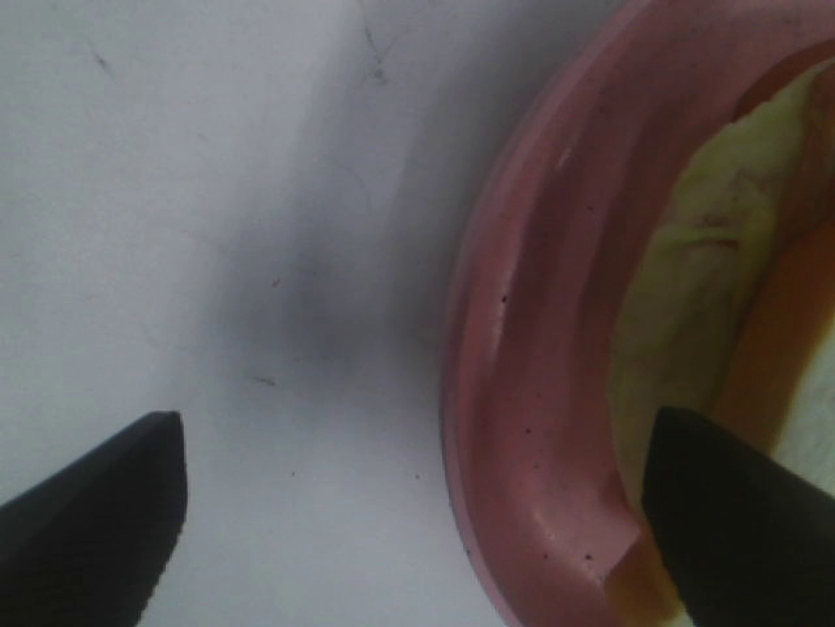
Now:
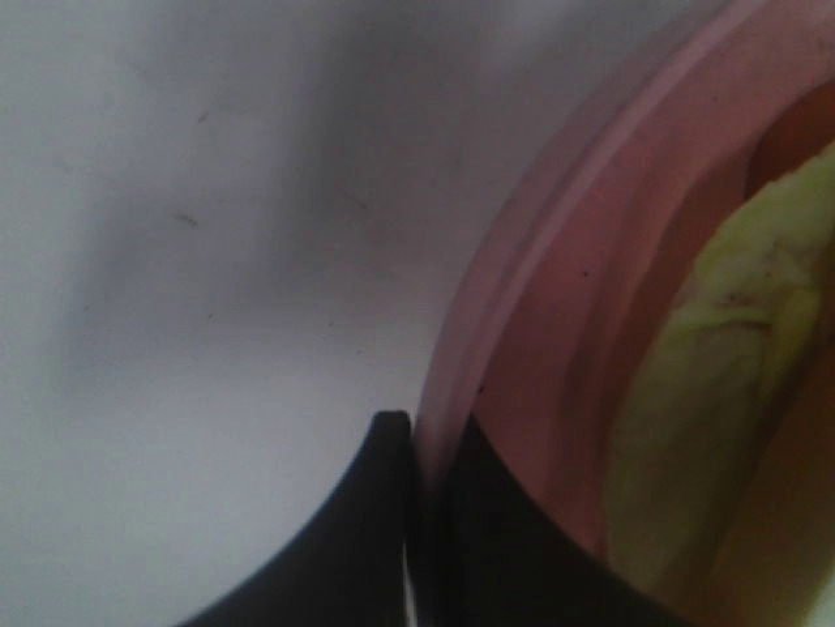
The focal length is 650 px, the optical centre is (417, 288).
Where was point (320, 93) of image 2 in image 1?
[391, 249]
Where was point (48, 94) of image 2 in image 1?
[136, 281]
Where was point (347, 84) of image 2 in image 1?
[418, 237]
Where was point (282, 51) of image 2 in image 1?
[350, 214]
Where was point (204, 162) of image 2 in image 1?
[280, 327]
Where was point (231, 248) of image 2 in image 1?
[312, 406]
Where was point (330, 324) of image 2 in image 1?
[419, 476]
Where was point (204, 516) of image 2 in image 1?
out of view
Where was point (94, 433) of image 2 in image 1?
[193, 588]
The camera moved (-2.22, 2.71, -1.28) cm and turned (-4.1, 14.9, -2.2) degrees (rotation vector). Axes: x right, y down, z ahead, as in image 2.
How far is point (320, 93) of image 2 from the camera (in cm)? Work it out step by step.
Same point in image 1: (391, 249)
Lens distortion: small
Without the rotation = (391, 249) rotated by (4.1, -14.9, 2.2) degrees = (218, 195)
Shift in x = 218 - 320 = -102 px
Pixels from centre = 218 - 417 = -199 px
Depth = (focal length * move right - pixels from centre * move ahead) / shift = (650 * (-2.22) - (-199) * (-1.28)) / (-102) = (-1443 - 254.72) / (-102) = -1697.72 / (-102) = 16.6 cm
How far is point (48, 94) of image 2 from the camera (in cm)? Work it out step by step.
Same point in image 1: (136, 281)
Lens distortion: small
Without the rotation = (136, 281) rotated by (4.1, -14.9, 2.2) degrees = (-96, 213)
Shift in x = -96 - 48 = -144 px
Pixels from centre = -96 - 417 = -513 px
Depth = (focal length * move right - pixels from centre * move ahead) / shift = (650 * (-2.22) - (-513) * (-1.28)) / (-144) = (-1443 - 656.64) / (-144) = -2099.64 / (-144) = 14.6 cm
